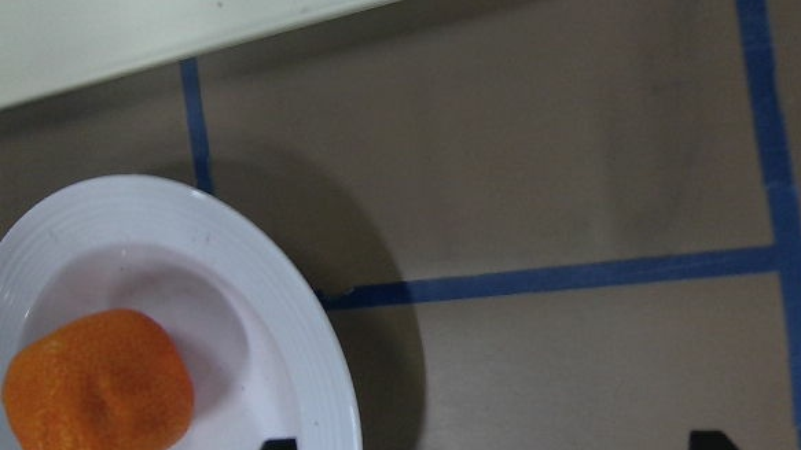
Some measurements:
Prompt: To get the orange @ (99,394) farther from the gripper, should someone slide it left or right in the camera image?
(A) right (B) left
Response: B

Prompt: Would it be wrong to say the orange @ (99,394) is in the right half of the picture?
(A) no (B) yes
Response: B

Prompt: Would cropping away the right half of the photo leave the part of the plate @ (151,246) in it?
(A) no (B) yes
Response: B

